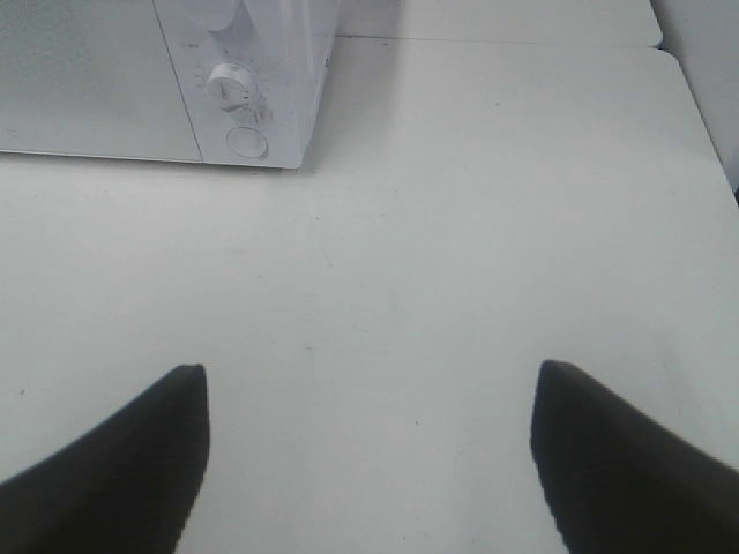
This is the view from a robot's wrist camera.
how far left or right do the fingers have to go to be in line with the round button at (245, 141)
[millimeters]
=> Around 101 mm to the left.
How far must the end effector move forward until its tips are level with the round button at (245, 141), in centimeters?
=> Roughly 41.6 cm ahead of the tips.
